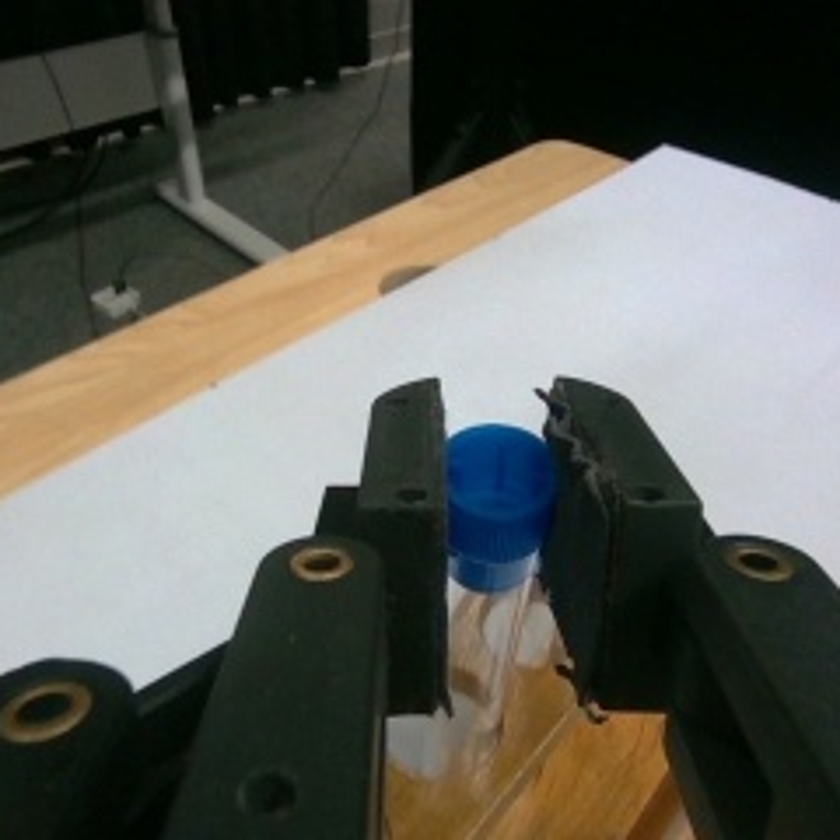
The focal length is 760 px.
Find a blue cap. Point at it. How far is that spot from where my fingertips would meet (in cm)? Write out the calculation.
Where the fingertips would meet: at (488, 471), depth ~ 11.4 cm
Blue cap: at (502, 477), depth ~ 10.0 cm
Forward = object depth - fingertip depth = 10.0 - 11.4 = -1.4 cm
Right of the fingertips ~ 0.1 cm
Down from the fingertips ~ 0.0 cm
Straight-line distance = sqrt(forward**2 + right**2 + down**2) = sqrt((-1.4)**2 + 0.1**2 + 0.0**2) = 1.4 cm
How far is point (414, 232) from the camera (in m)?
0.497
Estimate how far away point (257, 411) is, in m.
0.332
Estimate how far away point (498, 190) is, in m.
0.546
